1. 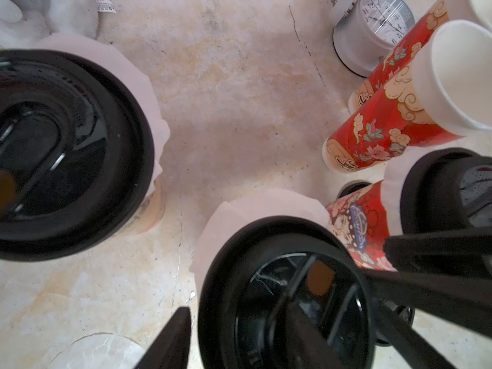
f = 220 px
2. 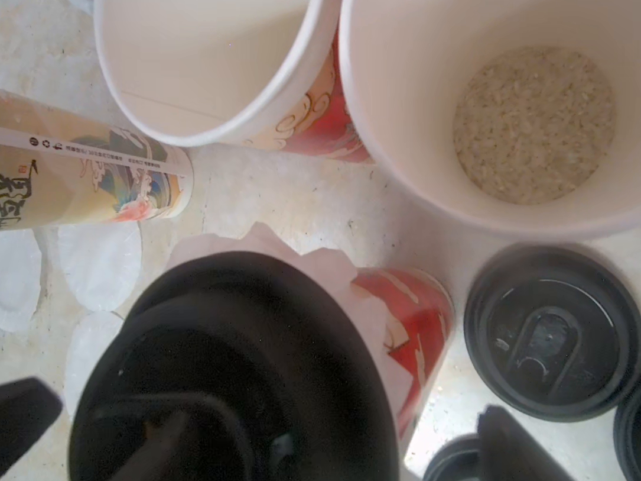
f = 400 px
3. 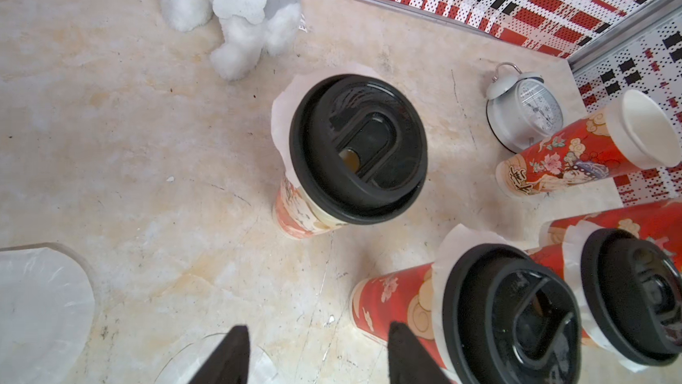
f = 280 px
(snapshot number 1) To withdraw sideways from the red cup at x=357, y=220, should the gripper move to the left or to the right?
Left

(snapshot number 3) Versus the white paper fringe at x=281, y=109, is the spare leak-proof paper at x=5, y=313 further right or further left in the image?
Left

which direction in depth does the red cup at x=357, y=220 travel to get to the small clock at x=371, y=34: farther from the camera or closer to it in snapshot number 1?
Farther

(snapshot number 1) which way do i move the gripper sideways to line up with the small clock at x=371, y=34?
Right

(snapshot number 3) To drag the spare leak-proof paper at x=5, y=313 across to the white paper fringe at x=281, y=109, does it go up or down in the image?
Up

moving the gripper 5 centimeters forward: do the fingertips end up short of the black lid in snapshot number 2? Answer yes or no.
Yes

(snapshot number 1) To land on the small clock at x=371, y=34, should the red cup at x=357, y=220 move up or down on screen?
Up

